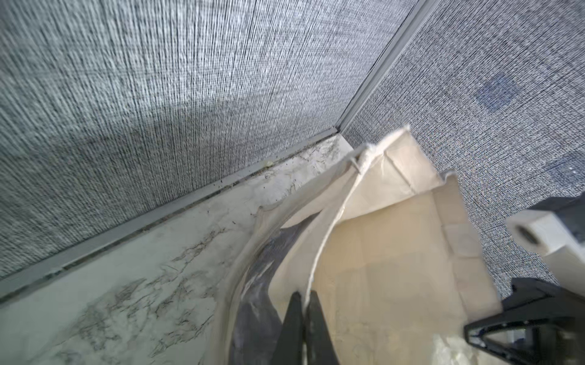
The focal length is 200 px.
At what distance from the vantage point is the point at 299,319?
73 millimetres

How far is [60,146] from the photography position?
0.710 ft

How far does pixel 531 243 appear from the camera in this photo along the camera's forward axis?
0.18 meters

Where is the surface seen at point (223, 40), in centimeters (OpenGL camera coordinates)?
(-9.2, 17.2, -25.9)

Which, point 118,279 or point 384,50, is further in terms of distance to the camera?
point 384,50

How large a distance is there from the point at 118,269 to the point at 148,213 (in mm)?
96

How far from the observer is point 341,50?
45.6cm

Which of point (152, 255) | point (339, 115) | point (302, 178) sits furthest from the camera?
point (339, 115)

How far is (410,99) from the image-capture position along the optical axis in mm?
644

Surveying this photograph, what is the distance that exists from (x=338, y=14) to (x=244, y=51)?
198 millimetres

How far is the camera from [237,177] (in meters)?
0.50

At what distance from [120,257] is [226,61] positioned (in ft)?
1.07

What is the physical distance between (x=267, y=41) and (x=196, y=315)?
1.356ft

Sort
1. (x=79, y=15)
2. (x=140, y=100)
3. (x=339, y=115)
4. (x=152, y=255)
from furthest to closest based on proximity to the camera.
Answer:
(x=339, y=115)
(x=152, y=255)
(x=140, y=100)
(x=79, y=15)

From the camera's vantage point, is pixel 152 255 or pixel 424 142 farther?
pixel 424 142

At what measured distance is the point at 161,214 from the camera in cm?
38.2

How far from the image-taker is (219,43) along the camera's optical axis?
0.26m

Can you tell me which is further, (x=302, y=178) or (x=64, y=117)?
(x=302, y=178)

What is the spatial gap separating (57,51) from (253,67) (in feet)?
0.70

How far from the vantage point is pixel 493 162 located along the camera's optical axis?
0.57 m

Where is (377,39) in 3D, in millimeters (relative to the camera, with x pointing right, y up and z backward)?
(211, 355, -533)

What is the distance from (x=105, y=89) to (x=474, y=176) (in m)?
0.84

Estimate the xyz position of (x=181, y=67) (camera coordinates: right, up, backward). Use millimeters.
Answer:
(-140, 132, -246)
